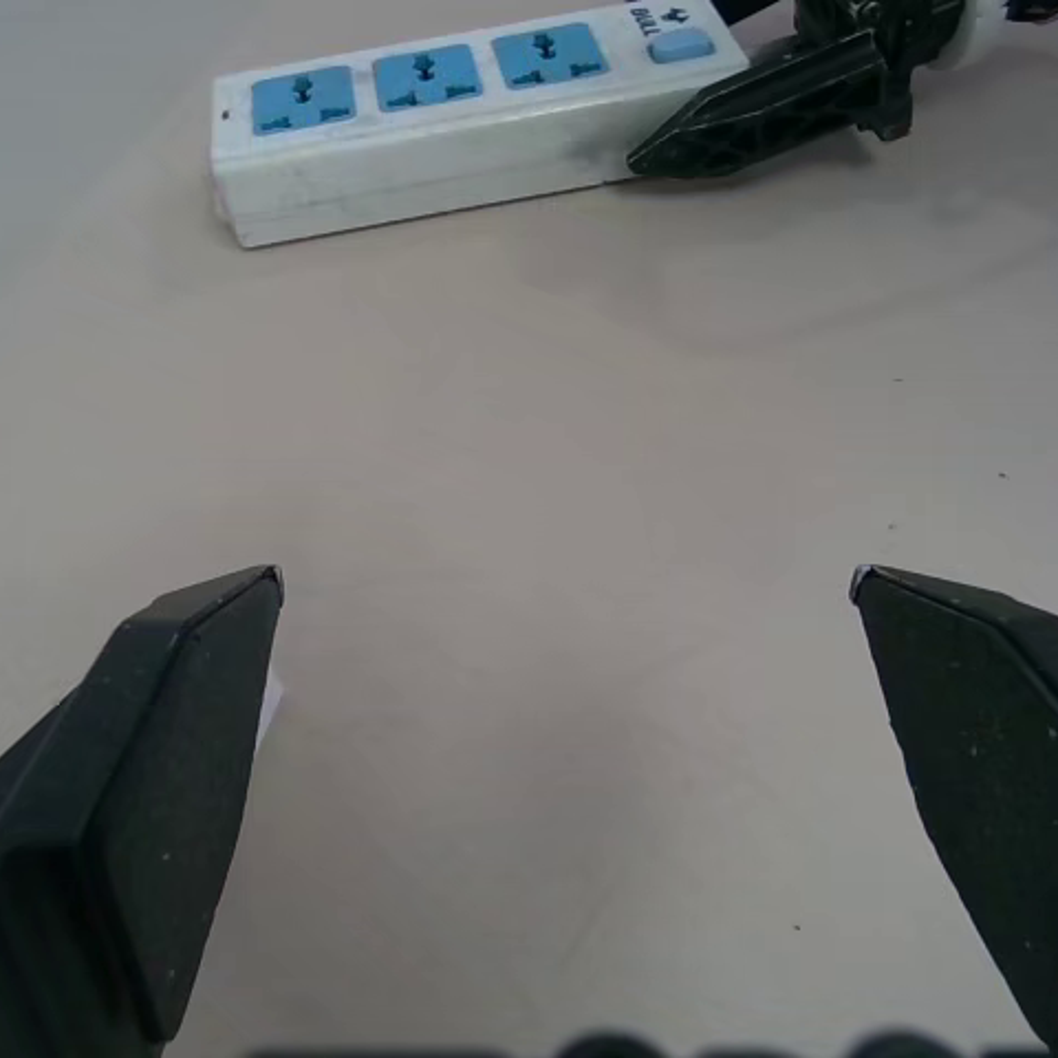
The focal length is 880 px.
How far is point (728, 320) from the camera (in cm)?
26.0
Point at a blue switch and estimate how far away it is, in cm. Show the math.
Position in the image: (675, 45)
Opposite edges: (652, 52), (709, 38)
Size in the image = sqrt((709 - 652)**2 + (52 - 38)**2) = 59 px
Actual size ~ 1.9 cm
Distance from the camera = focal length * actual size / size in the image = 880 * 1.9 / 59 = 28.3 cm
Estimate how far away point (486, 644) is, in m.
0.208
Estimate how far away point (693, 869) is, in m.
0.174
